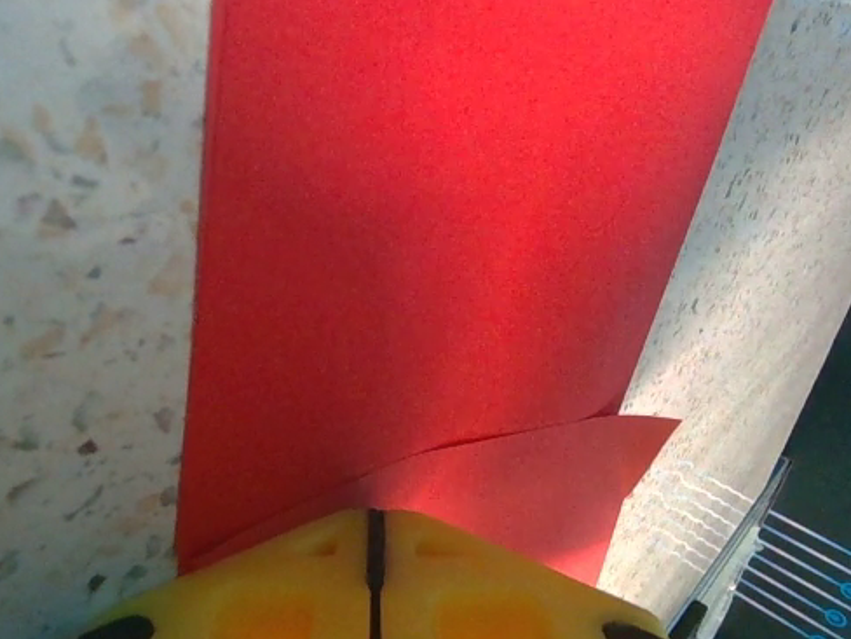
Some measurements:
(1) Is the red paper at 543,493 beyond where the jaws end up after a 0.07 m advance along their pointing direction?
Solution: No.
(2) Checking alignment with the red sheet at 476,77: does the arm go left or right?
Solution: Right for the red sheet at 476,77.
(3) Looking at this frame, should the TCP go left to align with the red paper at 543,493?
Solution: No.
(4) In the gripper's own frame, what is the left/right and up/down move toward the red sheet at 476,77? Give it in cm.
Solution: Move 1 cm to the right and 6 cm up.
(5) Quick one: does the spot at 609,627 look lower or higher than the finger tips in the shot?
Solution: In the shot, the spot at 609,627 appears lower than the finger tips.
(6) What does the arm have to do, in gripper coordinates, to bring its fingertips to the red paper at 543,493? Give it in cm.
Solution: In gripper coordinates, the offset from the fingertips to the red paper at 543,493 is 4 cm to the right, 3 cm down and 4 cm forward.
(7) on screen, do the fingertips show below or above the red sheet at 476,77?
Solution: In the image, the fingertips are below the red sheet at 476,77.
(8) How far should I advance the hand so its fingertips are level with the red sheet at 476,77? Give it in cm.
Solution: Roughly 1 cm ahead of the tips.
